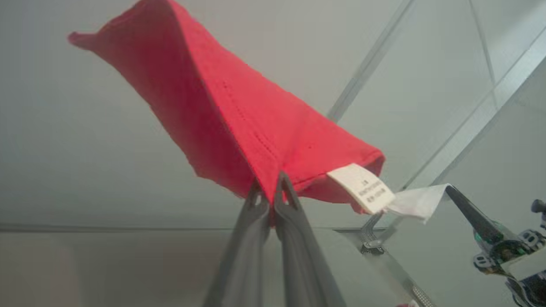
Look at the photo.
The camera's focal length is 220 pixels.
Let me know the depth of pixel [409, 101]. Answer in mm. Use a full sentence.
Pixel [409, 101] appears at a camera distance of 749 mm.

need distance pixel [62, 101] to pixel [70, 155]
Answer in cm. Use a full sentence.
Measured point to point, pixel [62, 101] and pixel [70, 155] are 11.9 cm apart.

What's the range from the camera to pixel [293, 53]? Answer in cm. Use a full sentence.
From the viewpoint of this photo, pixel [293, 53] is 48.9 cm away.

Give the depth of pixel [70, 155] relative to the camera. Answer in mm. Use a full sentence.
The range from the camera to pixel [70, 155] is 455 mm.

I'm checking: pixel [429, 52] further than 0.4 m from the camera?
yes

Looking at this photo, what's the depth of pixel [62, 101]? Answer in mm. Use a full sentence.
Measured from the camera, pixel [62, 101] is 405 mm away.

